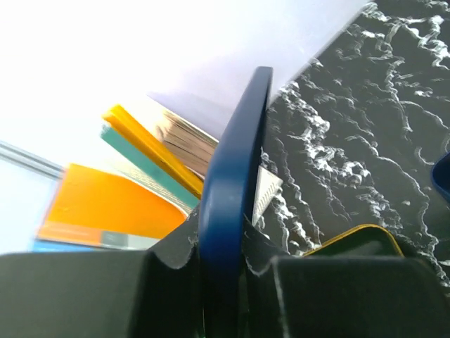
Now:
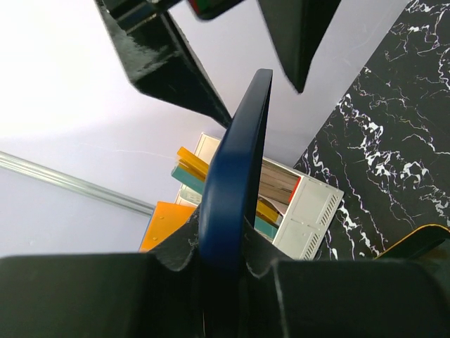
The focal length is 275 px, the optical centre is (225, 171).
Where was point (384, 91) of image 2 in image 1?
[334, 88]
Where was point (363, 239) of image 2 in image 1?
[298, 230]
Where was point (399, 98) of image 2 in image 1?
[349, 98]
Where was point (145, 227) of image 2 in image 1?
[50, 193]
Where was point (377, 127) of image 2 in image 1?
[324, 122]
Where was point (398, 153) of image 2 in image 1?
[342, 151]
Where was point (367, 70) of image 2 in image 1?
[318, 64]
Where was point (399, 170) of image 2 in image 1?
[341, 168]
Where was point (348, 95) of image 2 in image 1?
[296, 84]
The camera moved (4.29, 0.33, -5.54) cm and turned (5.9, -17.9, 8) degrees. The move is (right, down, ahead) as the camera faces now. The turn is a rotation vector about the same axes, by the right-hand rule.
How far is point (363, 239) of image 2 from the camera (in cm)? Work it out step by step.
Same point in image 1: (298, 230)
Lens distortion: small
Corrected for the turn = (298, 230) rotated by (-5.9, 17.9, -8) degrees = (418, 253)
Shift in x = 418 - 363 = 55 px
Pixels from centre = 418 - 225 = 193 px
Depth = (focal length * move right - pixels from centre * move ahead) / shift = (275 * 4.29 - 193 * (-5.54)) / 55 = (1179.75 - (-1069.22)) / 55 = 2248.97 / 55 = 40.9 cm
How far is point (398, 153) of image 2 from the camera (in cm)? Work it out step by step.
Same point in image 1: (342, 151)
Lens distortion: small
Corrected for the turn = (342, 151) rotated by (-5.9, 17.9, -8) degrees = (459, 152)
Shift in x = 459 - 398 = 61 px
Pixels from centre = 459 - 225 = 234 px
Depth = (focal length * move right - pixels from centre * move ahead) / shift = (275 * 4.29 - 234 * (-5.54)) / 61 = (1179.75 - (-1296.36)) / 61 = 2476.11 / 61 = 40.6 cm
